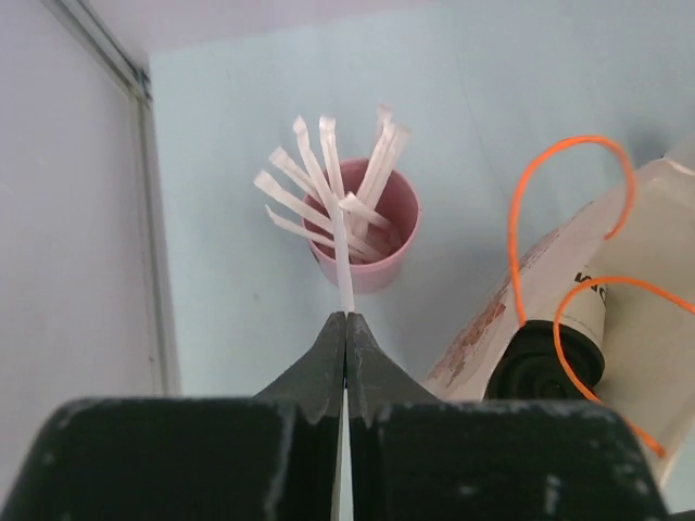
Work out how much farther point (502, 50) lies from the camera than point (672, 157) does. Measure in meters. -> 0.095
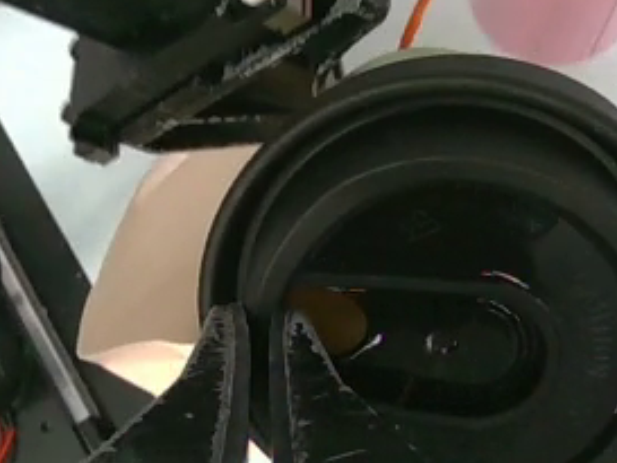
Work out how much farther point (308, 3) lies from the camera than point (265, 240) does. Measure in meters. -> 0.049
